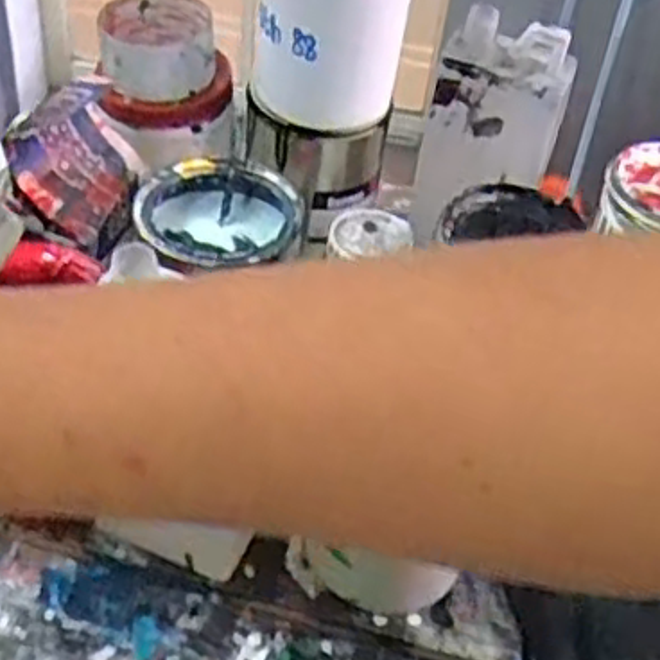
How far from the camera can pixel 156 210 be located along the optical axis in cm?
69.4

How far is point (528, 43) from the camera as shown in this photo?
718 mm

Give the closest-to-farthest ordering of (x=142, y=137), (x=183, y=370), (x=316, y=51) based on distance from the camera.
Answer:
(x=183, y=370) → (x=316, y=51) → (x=142, y=137)

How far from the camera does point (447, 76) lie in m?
0.730

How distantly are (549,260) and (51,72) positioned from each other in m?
2.462

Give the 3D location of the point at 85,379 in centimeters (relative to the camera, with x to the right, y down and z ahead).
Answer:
(-4.9, 1.0, 20.6)

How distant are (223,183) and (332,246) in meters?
0.089

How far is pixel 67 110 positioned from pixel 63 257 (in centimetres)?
10.4

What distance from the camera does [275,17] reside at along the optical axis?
670mm

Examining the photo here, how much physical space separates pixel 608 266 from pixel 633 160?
556mm

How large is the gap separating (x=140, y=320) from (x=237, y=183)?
1.667ft

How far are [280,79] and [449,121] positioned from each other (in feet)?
0.460

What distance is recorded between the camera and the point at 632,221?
2.352ft

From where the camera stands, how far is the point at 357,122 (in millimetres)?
716

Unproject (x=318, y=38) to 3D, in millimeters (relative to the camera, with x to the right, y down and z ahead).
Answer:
(-8, -194, 668)

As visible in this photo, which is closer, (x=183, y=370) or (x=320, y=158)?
(x=183, y=370)

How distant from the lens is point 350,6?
0.650m

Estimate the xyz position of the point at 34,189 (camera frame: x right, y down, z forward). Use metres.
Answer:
(-0.190, -0.091, 0.654)

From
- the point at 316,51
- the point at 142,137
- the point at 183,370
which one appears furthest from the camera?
the point at 142,137

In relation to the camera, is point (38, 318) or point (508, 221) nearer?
point (38, 318)

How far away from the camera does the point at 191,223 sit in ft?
2.272

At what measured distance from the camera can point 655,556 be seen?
0.804ft

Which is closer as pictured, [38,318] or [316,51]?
[38,318]
